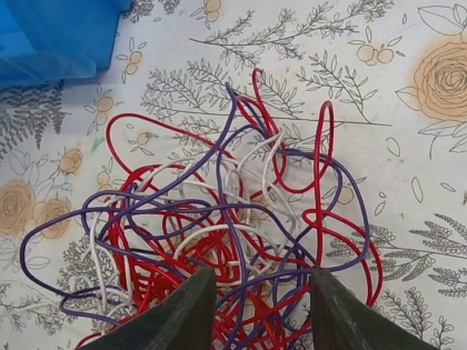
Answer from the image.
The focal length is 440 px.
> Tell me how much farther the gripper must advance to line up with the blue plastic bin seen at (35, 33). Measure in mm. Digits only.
143
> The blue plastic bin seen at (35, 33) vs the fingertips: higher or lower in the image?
Higher.
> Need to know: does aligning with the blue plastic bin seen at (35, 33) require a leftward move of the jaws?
Yes.
